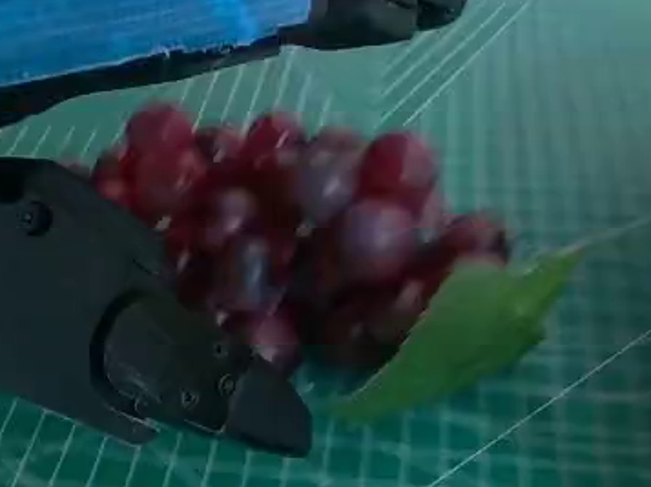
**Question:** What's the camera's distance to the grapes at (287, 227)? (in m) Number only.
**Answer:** 0.170

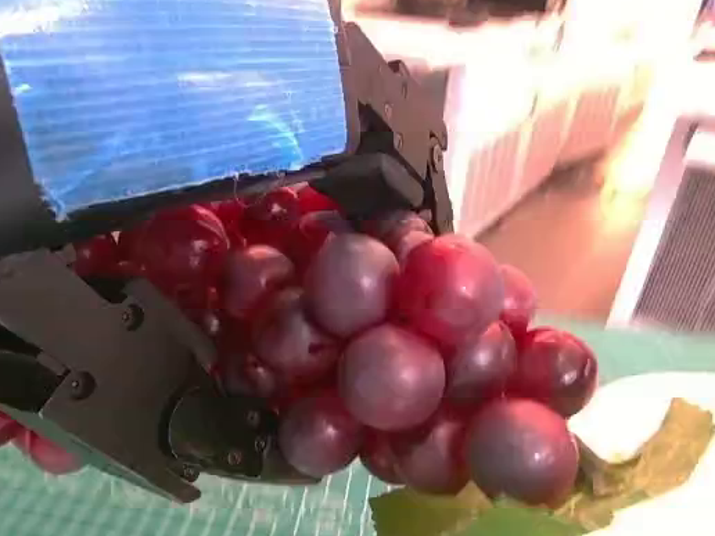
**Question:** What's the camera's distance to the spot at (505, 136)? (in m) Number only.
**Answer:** 1.999

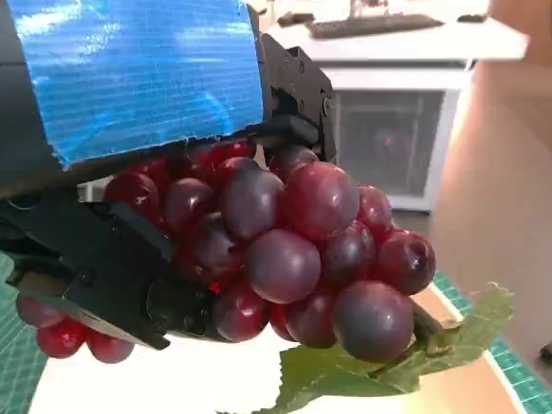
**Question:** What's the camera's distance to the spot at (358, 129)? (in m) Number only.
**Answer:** 1.519

